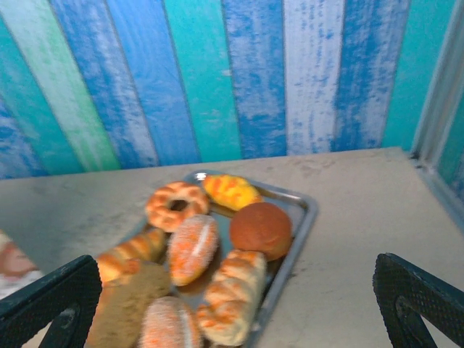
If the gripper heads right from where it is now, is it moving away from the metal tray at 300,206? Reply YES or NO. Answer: NO
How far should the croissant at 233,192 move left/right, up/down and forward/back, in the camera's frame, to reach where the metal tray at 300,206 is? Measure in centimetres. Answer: right: 11.2 cm, down: 2.4 cm, back: 0.0 cm
